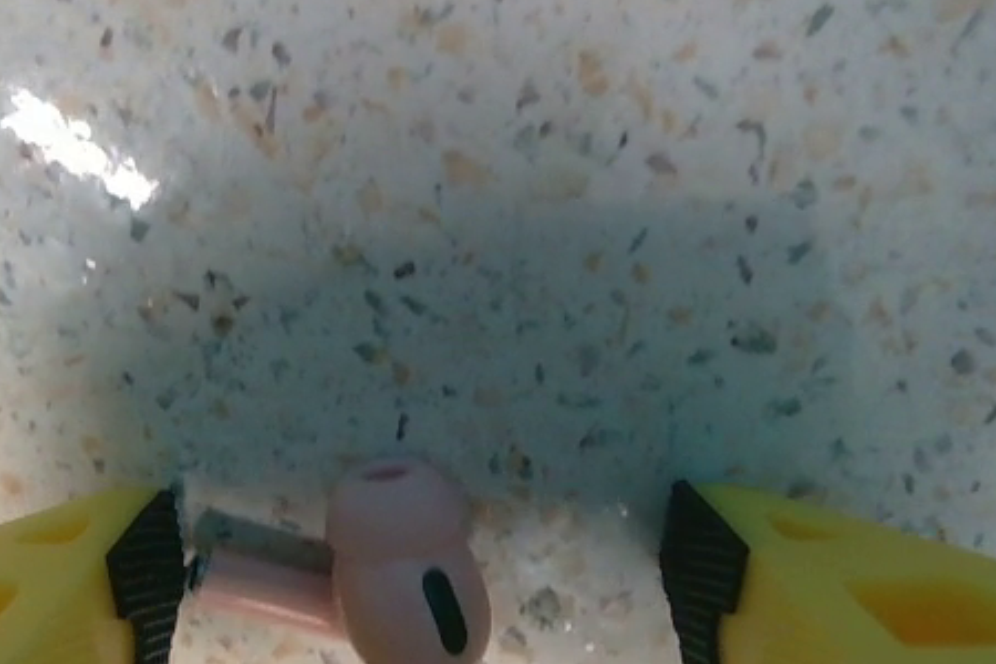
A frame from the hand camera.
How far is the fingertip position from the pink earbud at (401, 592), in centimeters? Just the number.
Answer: 1.0
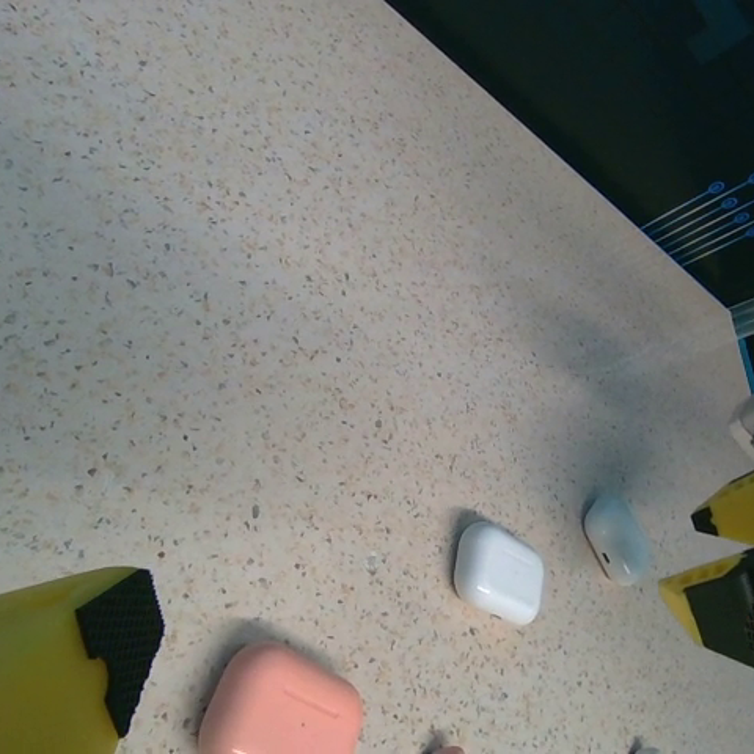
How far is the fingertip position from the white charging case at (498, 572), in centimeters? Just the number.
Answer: 23.6
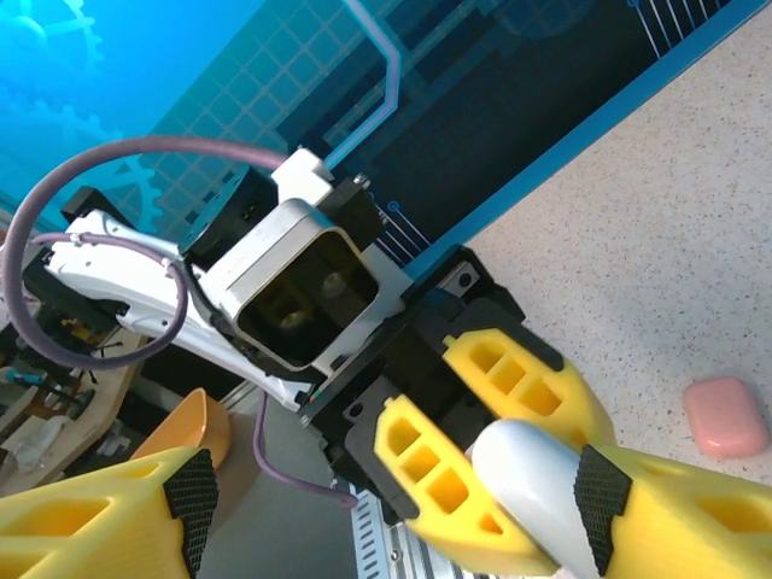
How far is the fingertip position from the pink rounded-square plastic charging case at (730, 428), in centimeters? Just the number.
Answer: 34.2
